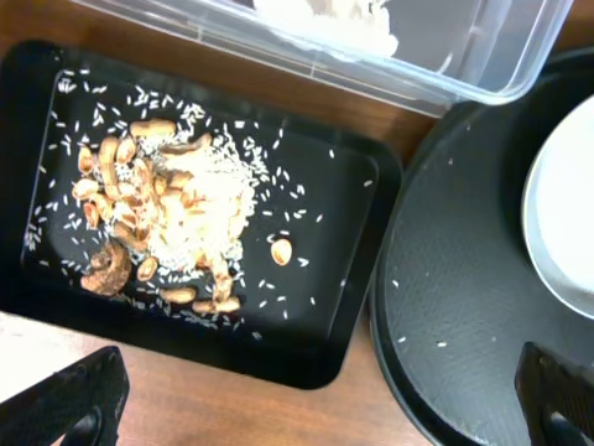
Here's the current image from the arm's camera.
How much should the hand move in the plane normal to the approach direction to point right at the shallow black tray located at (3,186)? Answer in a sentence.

The in-plane displacement from the gripper axis to the shallow black tray located at (3,186) amounts to 224mm to the left and 26mm down.

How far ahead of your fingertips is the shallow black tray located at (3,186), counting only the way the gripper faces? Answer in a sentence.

Along the gripper's pointing direction, the shallow black tray located at (3,186) lies ahead of the fingertips by 189mm.

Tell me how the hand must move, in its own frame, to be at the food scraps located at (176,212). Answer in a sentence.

In gripper coordinates, the offset from the fingertips to the food scraps located at (176,212) is 111mm to the left, 53mm down and 203mm forward.

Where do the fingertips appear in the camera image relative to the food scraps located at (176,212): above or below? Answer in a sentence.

The fingertips appear below the food scraps located at (176,212) in the camera image.

